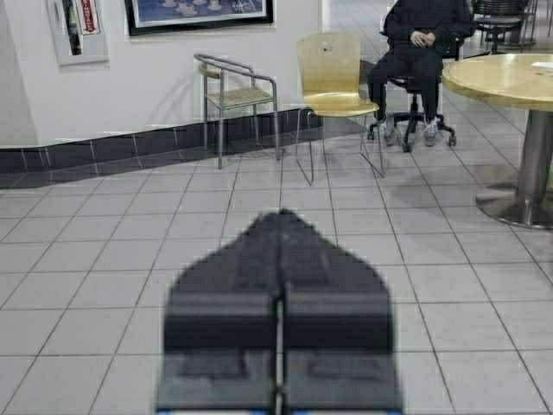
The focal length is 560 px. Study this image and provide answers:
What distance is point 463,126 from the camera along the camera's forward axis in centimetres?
373.9

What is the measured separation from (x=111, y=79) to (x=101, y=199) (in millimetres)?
737

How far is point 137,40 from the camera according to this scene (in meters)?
3.141

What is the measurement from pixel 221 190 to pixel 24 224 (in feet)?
3.163

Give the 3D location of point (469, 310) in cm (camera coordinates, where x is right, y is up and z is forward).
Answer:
(59.5, -41.5, 198.1)

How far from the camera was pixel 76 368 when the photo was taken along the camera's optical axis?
177.8 centimetres

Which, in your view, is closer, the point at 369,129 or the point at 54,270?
the point at 54,270

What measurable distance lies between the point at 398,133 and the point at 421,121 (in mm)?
157

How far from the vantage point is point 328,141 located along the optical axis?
3552mm

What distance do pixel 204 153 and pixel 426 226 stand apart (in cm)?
151.7

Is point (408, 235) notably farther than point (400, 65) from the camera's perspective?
No

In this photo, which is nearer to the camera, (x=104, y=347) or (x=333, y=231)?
(x=104, y=347)

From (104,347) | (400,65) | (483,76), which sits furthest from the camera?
(400,65)

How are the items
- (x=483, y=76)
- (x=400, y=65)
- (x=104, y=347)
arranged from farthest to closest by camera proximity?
(x=400, y=65) → (x=483, y=76) → (x=104, y=347)

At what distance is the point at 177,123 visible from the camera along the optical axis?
11.160 feet

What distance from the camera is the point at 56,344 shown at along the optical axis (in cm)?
189.0

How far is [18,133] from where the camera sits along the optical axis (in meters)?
3.134

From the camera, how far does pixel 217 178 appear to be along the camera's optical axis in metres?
3.087

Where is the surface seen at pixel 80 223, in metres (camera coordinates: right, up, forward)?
(-1.057, -0.141, 2.666)

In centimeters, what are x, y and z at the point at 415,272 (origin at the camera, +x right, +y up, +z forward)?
(44.5, -31.0, 220.1)

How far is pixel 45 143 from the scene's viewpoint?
3197mm

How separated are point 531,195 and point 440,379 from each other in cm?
126.6

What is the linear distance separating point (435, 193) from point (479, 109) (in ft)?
4.967
